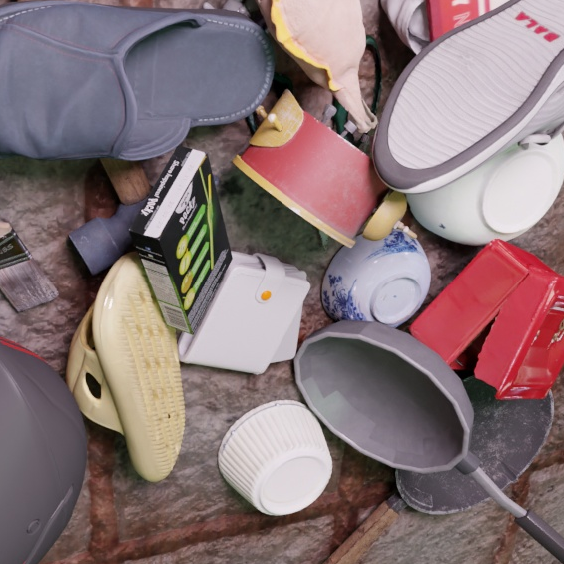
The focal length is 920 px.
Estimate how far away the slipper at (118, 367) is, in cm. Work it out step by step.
Opposite edges: (128, 253), (159, 481)
Physical size parallel to the image plane ~ 19.7 cm
Size in the image = sqrt((159 - 128)**2 + (481 - 253)**2) = 230 px
Distance from the camera = focal length * physical size / size in the image = 920 * 19.7 / 230 = 78.8 cm
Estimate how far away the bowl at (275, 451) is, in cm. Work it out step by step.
Opposite edges: (275, 400), (275, 516)
Physical size parallel to the image plane ~ 11.6 cm
Size in the image = 516 - 400 = 116 px
Distance from the camera = focal length * physical size / size in the image = 920 * 11.6 / 116 = 92.0 cm
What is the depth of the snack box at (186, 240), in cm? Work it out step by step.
Opposite edges: (181, 146), (193, 334)
Physical size parallel to the image plane ~ 14.8 cm
Size in the image = sqrt((193 - 181)**2 + (334 - 146)**2) = 188 px
Distance from the camera = focal length * physical size / size in the image = 920 * 14.8 / 188 = 72.4 cm
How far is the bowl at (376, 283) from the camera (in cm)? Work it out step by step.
Opposite edges: (323, 277), (431, 277)
Physical size parallel to the image plane ~ 10.3 cm
Size in the image = 431 - 323 = 108 px
Distance from the camera = focal length * physical size / size in the image = 920 * 10.3 / 108 = 87.7 cm
